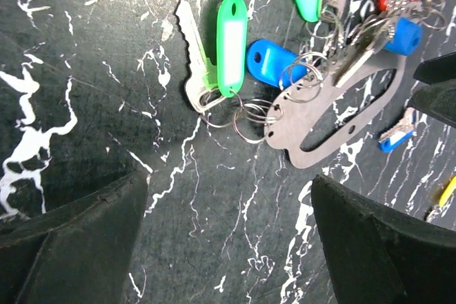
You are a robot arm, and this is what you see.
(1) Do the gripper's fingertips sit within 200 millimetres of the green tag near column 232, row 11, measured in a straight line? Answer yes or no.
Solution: Yes
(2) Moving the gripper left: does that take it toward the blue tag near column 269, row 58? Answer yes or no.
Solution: No
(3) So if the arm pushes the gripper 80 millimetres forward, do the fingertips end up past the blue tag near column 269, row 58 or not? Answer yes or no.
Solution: Yes
